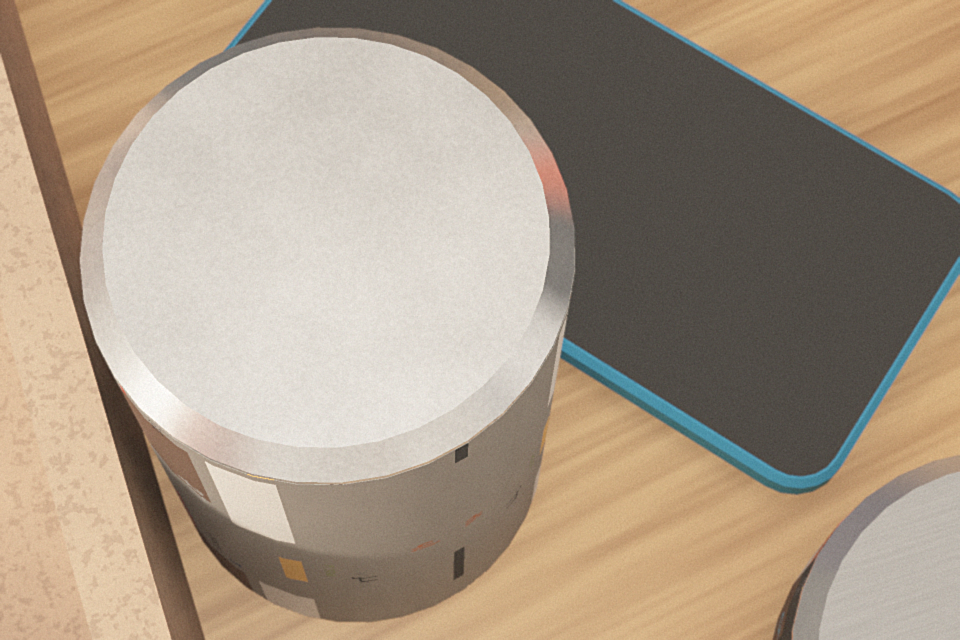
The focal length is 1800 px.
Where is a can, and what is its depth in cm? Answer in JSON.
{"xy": [337, 313], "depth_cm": 26.1}
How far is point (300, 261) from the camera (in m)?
0.264
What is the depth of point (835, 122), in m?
0.397
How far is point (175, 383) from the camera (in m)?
0.257
